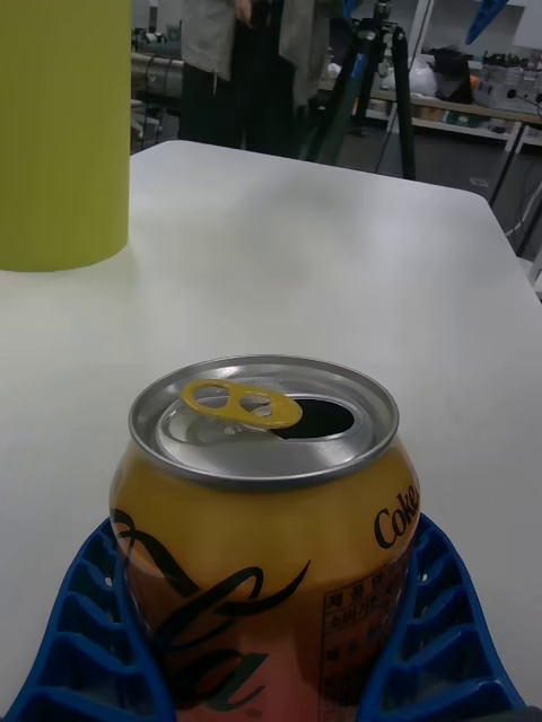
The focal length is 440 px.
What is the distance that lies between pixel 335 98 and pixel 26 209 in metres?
1.168

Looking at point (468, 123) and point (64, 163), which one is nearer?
point (64, 163)

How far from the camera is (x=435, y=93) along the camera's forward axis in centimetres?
228.1

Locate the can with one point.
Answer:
(267, 543)

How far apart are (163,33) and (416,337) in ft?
8.129

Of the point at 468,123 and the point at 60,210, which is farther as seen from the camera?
the point at 468,123

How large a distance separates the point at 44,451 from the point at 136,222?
35.2cm

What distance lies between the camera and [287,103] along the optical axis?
1393mm

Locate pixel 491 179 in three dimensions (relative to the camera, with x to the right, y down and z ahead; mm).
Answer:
(1947, -1608, 3852)

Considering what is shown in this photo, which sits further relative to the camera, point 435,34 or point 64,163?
point 435,34

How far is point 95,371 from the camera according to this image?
1.002ft

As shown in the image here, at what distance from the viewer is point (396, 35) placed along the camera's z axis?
1.172 meters

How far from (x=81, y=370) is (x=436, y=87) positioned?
8.628 ft

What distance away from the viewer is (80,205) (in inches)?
15.33

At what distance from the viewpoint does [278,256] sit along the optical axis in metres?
0.493

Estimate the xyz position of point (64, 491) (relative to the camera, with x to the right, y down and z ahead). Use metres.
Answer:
(-0.106, 0.066, 0.229)

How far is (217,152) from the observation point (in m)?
0.841

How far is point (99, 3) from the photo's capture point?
317 mm
